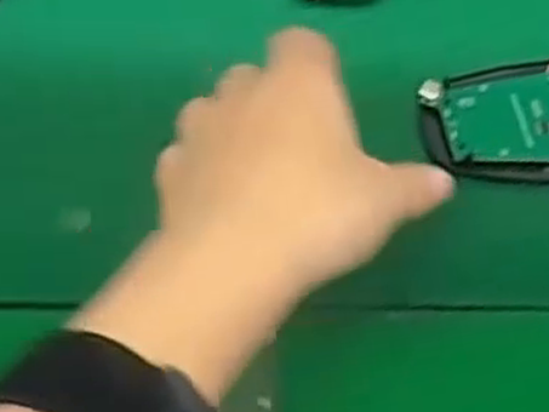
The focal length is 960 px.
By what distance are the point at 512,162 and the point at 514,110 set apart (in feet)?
0.09

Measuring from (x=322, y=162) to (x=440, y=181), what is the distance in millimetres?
69

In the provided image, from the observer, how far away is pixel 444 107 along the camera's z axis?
1.310ft

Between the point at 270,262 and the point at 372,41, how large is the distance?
62.2cm

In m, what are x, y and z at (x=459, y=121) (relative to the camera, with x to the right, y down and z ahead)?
(0.077, -0.035, 0.396)

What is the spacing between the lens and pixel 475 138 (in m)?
0.39

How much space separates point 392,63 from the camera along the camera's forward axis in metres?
0.85

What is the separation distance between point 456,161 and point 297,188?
13.2 centimetres

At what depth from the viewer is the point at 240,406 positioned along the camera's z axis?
1.049 ft

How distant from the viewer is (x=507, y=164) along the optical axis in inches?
15.14

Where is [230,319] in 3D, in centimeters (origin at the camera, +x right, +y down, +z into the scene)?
(-1.0, 2.7, 23.5)

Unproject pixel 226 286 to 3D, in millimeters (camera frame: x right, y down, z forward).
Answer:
(-12, 20, 238)

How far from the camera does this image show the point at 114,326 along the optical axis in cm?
22.0

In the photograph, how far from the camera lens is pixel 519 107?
1.312 feet

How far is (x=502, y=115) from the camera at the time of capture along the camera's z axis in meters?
0.40

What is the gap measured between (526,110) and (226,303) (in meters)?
0.21

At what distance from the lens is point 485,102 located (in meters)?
0.40
